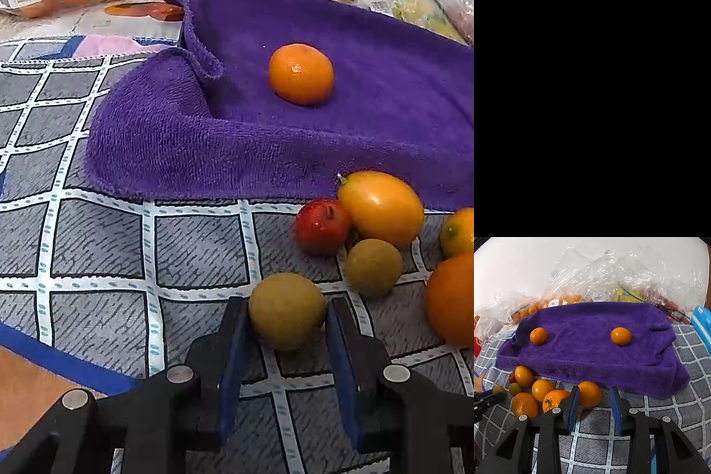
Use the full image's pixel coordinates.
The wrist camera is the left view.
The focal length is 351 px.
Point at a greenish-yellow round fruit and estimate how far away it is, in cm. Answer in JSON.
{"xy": [286, 311], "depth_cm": 10.9}
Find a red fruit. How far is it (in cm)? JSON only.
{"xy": [322, 227], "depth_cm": 14.1}
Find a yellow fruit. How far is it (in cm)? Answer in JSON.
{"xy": [381, 206], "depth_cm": 14.5}
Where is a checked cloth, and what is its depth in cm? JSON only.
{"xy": [65, 222], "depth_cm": 11.8}
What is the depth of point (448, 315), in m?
0.128
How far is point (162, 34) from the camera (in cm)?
23.8
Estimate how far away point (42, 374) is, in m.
0.088
